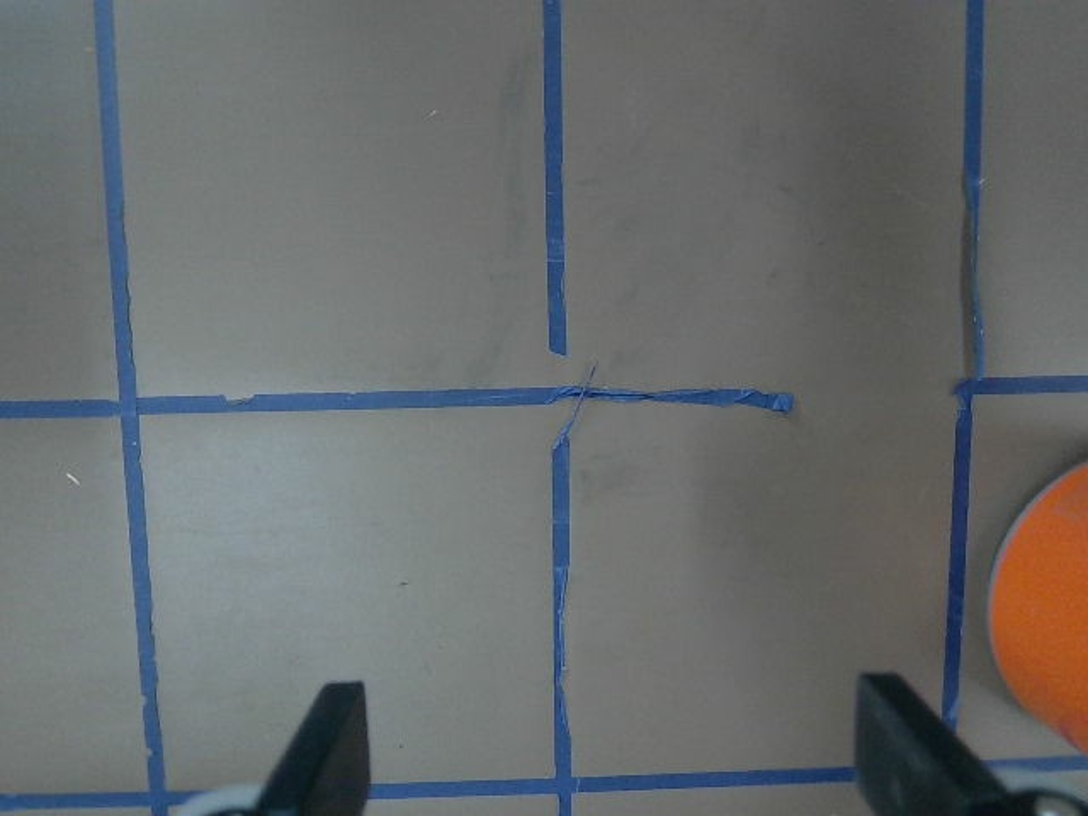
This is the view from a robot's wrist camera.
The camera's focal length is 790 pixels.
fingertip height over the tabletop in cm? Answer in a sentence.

The drop is 29.7cm.

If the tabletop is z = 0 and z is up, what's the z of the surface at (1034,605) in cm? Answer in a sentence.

Its height is 5.0cm.

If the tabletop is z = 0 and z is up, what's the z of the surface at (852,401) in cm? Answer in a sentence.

Its height is 0.0cm.

